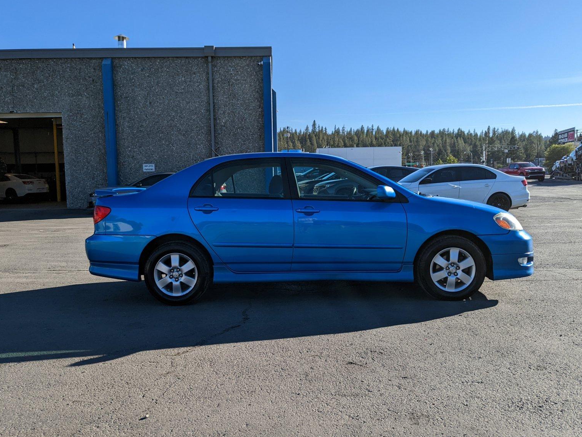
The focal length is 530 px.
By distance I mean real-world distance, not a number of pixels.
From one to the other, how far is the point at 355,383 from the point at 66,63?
18.8 metres

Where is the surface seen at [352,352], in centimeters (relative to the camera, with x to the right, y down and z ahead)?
(48, 105, 413)

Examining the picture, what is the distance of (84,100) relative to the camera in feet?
62.7

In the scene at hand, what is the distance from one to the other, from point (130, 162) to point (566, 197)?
18.3 m

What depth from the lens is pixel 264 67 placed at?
19.0m

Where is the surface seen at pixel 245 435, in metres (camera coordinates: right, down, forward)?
(-0.25, 1.17, 2.83)

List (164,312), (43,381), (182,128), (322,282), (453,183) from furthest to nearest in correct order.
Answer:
(182,128), (453,183), (322,282), (164,312), (43,381)

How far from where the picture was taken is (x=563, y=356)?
401cm

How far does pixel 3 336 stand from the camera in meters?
4.60

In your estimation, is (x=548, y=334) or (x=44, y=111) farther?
(x=44, y=111)

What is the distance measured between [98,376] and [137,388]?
39 centimetres

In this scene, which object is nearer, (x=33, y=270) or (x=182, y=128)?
(x=33, y=270)

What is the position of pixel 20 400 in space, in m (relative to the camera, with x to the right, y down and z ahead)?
(-1.71, 1.15, 3.30)

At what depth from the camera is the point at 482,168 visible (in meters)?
14.4

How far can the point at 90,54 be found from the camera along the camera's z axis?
18867 mm

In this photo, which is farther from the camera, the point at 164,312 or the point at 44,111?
the point at 44,111

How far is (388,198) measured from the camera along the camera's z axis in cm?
556

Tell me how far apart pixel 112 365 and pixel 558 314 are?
13.5 ft

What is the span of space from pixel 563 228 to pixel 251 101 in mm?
11328

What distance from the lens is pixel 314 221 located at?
217 inches

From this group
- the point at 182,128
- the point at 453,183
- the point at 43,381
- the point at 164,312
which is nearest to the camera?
the point at 43,381

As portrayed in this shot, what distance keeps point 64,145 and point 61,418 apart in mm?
18032

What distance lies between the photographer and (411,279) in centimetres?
565
